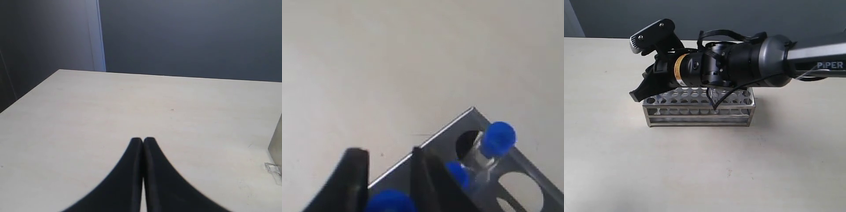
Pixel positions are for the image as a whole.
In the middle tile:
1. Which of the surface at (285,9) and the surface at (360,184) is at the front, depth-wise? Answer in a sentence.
The surface at (285,9) and the surface at (360,184) differ in depth, and the closer of them is the surface at (360,184).
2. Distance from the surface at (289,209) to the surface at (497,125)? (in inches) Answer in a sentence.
Measured in 3D, the distance from the surface at (497,125) to the surface at (289,209) is 6 inches.
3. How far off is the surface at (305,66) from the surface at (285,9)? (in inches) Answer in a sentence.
The 3D distance between the surface at (285,9) and the surface at (305,66) comes to 3 inches.
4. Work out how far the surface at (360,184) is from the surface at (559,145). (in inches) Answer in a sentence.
The distance separating the surface at (360,184) and the surface at (559,145) is roughly 10 inches.
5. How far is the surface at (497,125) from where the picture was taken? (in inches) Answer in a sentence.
The distance between the lens and the surface at (497,125) is 7 inches.
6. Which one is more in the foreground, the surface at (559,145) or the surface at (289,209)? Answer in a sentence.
Looking at the surface at (559,145) and the surface at (289,209), what sits nearer the lens is the surface at (289,209).
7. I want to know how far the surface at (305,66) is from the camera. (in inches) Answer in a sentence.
From where the picture was taken, the surface at (305,66) is about 13 inches away.
